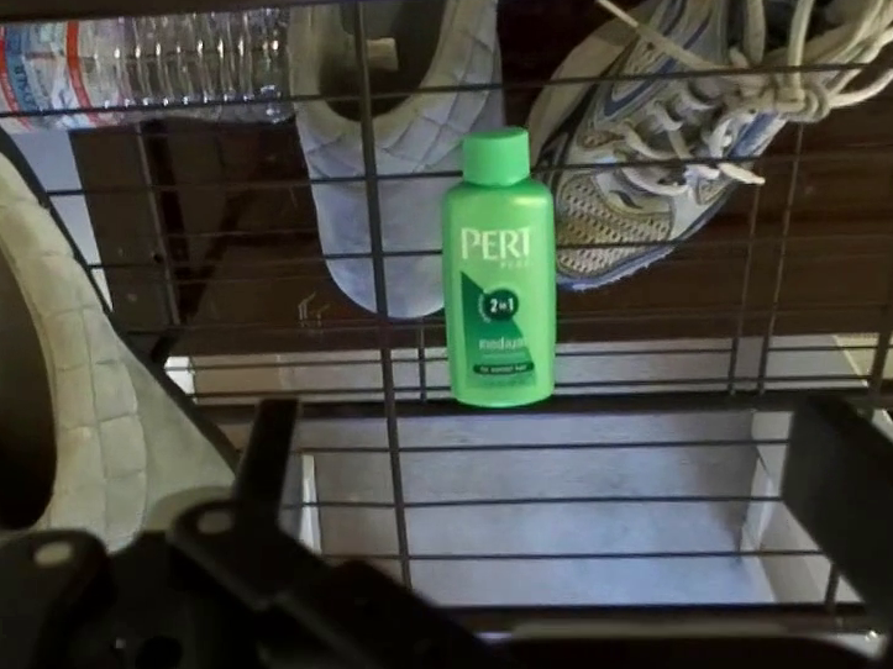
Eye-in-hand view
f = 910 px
- farther of the label @ (x=35, y=48) and the small green bottle: The label.
- the small green bottle longest visible dimension: 4 inches.
